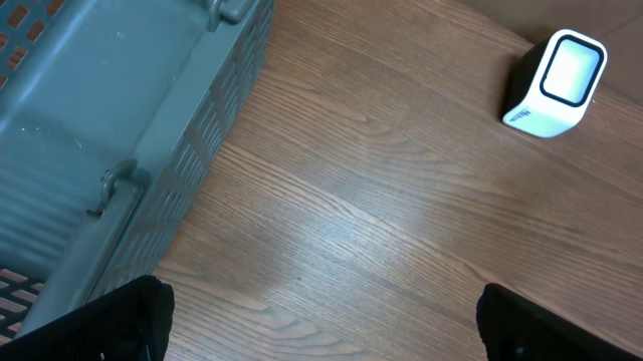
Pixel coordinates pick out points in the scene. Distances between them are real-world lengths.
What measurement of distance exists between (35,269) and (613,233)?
30.68 inches

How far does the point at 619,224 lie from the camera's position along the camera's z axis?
1.653 ft

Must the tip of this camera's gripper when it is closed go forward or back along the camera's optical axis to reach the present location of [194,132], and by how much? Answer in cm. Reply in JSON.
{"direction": "forward", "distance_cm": 13.6}

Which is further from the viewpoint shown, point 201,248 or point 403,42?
point 403,42

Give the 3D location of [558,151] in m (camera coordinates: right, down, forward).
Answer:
(0.368, -0.047, 0.506)

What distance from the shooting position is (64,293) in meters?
0.14

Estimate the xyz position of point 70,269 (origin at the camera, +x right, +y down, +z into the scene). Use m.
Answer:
(-0.106, 0.037, 0.136)

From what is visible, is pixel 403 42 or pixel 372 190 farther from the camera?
pixel 403 42

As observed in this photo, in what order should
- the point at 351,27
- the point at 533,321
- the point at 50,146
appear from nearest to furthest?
the point at 533,321
the point at 50,146
the point at 351,27

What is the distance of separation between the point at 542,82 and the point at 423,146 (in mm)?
176

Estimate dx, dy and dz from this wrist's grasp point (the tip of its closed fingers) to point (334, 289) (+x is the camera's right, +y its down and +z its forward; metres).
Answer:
(0.015, 0.104, 0.321)

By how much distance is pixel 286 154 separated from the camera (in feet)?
1.42

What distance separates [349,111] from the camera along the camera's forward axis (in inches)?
18.04

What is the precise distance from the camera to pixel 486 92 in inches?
19.70

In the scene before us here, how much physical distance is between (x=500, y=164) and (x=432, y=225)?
0.15m

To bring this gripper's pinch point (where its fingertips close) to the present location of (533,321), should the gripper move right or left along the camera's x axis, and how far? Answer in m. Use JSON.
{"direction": "right", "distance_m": 0.048}

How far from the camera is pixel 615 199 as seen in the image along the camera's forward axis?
1.672ft

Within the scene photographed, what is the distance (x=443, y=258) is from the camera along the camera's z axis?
44.7cm

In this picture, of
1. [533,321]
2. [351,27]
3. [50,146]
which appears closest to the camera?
[533,321]

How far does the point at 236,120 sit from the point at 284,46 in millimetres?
128

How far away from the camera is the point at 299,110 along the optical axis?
0.45 metres

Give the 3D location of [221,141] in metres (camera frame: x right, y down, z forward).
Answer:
(-0.117, -0.046, 0.375)

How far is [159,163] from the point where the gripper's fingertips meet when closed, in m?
0.12

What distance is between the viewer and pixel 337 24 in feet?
1.56

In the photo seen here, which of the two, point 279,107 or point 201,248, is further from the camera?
point 279,107

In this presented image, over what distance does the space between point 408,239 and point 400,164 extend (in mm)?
103

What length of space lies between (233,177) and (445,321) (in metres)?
0.34
